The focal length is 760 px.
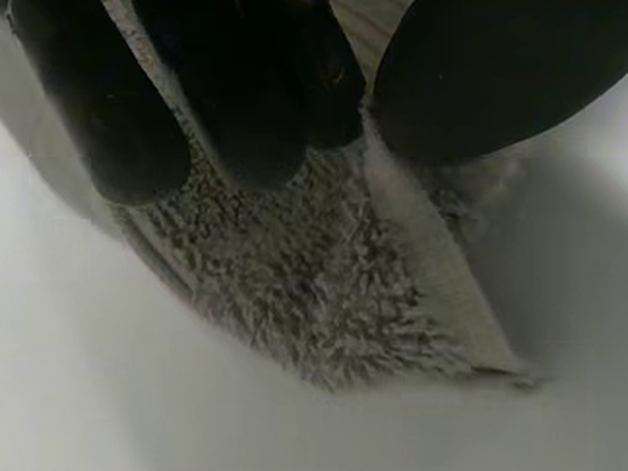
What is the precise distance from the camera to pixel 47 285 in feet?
0.693

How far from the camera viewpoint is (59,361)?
20.4cm

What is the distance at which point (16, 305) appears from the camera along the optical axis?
21.3 cm

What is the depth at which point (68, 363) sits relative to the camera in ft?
0.665

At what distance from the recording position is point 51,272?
0.212m

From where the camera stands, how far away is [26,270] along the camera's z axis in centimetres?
21.5
